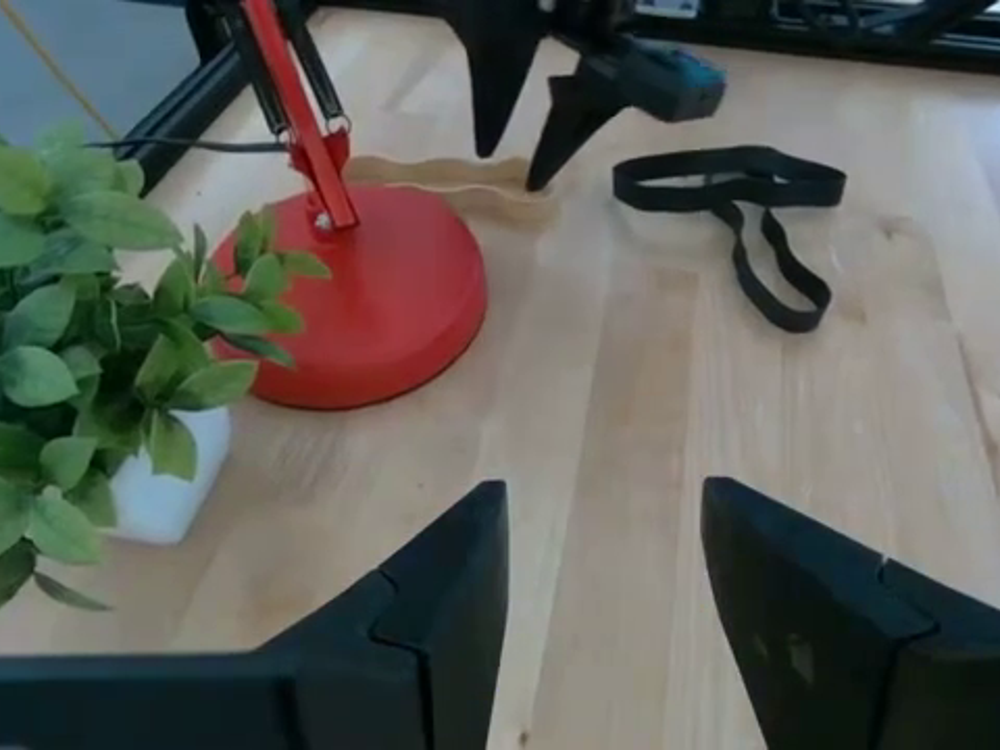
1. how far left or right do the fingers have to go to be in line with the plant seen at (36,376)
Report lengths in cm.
left by 13.7 cm
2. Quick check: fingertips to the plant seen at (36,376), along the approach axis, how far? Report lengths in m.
approximately 0.062 m
